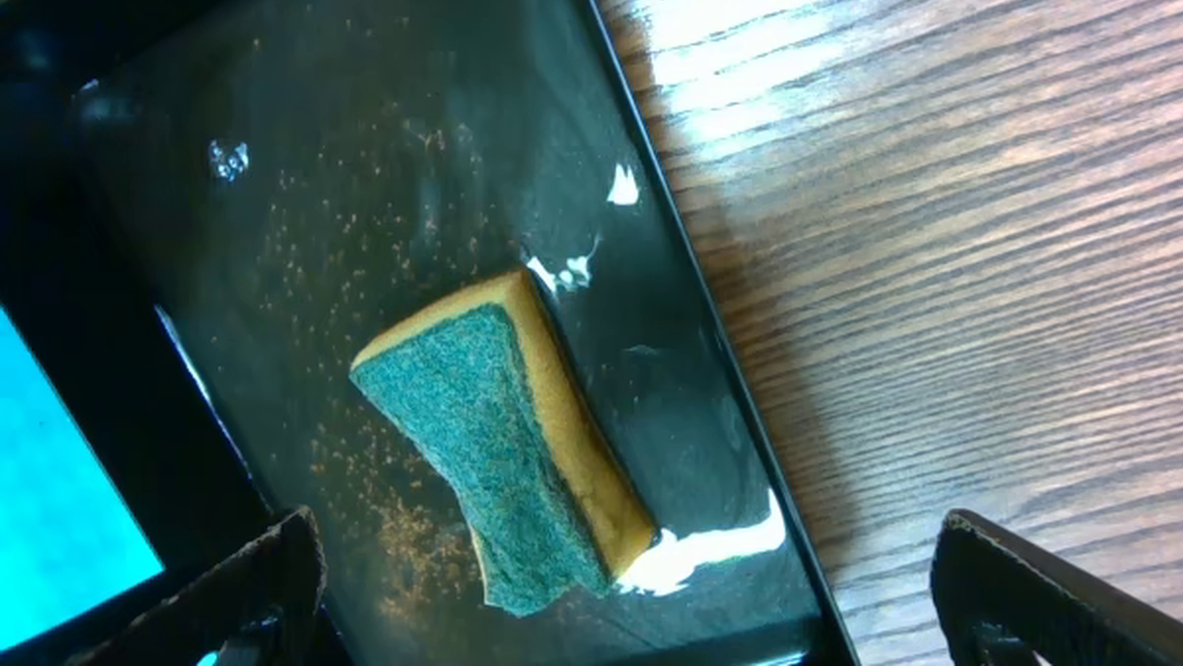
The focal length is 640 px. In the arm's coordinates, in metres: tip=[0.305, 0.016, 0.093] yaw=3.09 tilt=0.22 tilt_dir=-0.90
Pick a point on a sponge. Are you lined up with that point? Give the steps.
Sponge: pixel (461, 373)
Going straight down, the gripper lands at: (674, 338)
Error right in the picture ≈ -0.055 m
Error up in the picture ≈ -0.003 m
Picture right, in the arm's axes = (cos(yaw), sin(yaw)) = (cos(3.09), sin(3.09)) = (-0.999, 0.052)
Picture up, in the arm's axes = (-sin(yaw), cos(yaw)) = (-0.052, -0.999)
Move = error right × picture right + error up × picture up = -0.055 × (-0.999, 0.052) + (-0.003) × (-0.052, -0.999) = (0.055, 0.000) m
Target = tip + move = (0.305, 0.016) + (0.055, 0.000) = (0.360, 0.016) m
Distance to move = √(0.055² + 0.000²) = 0.055 m
Lined up (within 0.02 m)? 0.055 ≥ 0.02, so no
